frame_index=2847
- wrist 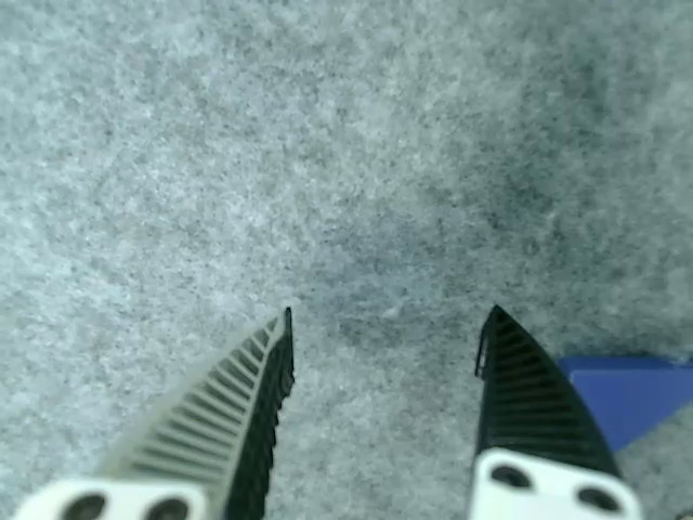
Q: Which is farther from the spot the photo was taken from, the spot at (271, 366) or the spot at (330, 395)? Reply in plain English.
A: The spot at (330, 395), I'd say.
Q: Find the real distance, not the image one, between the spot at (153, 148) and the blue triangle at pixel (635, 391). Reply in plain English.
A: Somewhere around 14.7 cm.
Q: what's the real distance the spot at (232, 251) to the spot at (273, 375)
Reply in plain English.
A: Straight line: 4.0 cm.
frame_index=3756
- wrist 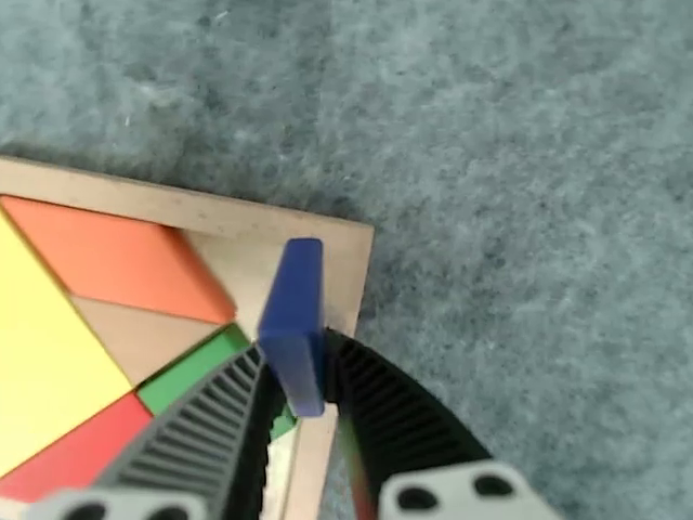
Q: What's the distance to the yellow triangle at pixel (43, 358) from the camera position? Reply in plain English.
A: I'd estimate 14.9 cm.
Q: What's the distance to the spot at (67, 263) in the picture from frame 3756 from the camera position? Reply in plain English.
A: Estimated at 14.3 cm.
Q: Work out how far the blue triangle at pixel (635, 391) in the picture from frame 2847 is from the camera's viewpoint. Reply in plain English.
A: I'd say 14.1 cm.
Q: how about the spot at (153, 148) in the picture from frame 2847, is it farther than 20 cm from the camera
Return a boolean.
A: False
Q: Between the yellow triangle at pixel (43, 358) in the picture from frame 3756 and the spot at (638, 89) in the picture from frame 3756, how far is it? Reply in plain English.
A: They're about 18.2 cm apart.
